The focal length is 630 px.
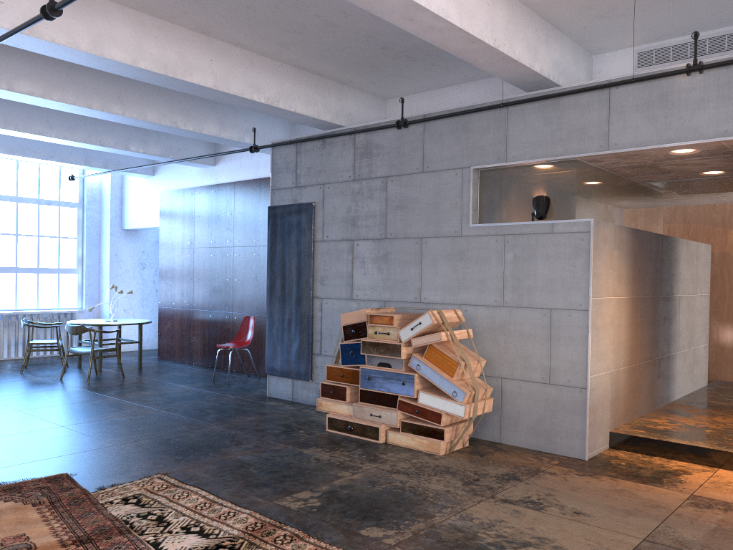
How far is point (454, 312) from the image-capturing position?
607 centimetres

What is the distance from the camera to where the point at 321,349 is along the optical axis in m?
7.76

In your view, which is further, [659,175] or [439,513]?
[659,175]

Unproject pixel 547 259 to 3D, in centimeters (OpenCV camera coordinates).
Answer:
(142, -27, 587)

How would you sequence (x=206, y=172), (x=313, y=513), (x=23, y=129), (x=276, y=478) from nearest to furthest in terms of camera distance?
(x=313, y=513) < (x=276, y=478) < (x=23, y=129) < (x=206, y=172)

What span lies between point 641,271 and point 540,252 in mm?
1457

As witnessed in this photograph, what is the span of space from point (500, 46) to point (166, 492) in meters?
4.31

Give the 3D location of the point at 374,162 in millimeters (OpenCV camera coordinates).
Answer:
(-223, -1434, 7219)

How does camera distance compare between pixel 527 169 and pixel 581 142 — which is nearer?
pixel 581 142

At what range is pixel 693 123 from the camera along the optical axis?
5072mm

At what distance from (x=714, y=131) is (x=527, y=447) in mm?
3172

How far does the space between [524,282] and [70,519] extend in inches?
163

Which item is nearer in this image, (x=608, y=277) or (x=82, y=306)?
(x=608, y=277)

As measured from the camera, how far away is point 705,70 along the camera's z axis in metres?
5.02

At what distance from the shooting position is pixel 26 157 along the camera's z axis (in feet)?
34.2

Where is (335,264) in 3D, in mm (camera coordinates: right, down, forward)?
(-698, -291, 7608)

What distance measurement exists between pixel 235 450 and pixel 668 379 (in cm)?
501

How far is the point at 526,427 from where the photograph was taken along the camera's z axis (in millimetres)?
6008

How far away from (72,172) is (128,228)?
1488 mm

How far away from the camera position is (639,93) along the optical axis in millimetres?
5341

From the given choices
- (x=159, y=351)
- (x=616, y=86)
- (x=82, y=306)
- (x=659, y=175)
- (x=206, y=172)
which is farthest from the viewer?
(x=82, y=306)

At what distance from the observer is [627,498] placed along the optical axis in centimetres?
464

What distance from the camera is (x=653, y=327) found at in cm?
703
